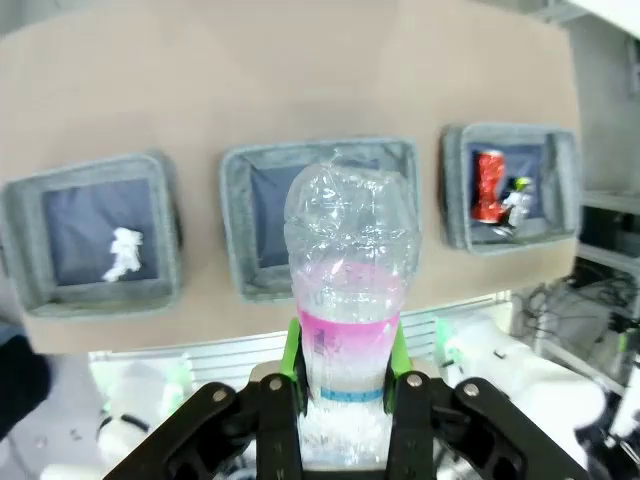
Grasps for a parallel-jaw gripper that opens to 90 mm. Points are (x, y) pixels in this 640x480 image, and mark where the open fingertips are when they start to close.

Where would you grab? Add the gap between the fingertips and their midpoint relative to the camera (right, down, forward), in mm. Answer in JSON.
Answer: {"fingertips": [[114, 228], [139, 272]], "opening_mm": 81, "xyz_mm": [-311, 8, 514]}

